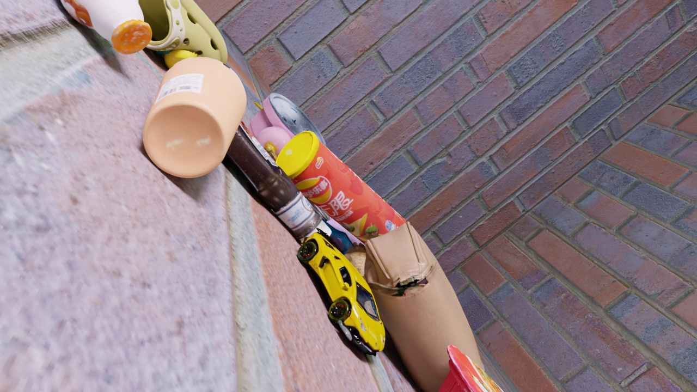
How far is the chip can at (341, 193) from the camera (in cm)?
68.6
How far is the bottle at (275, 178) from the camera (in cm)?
57.3
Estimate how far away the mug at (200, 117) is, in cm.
40.6
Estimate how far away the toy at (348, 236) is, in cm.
80.7
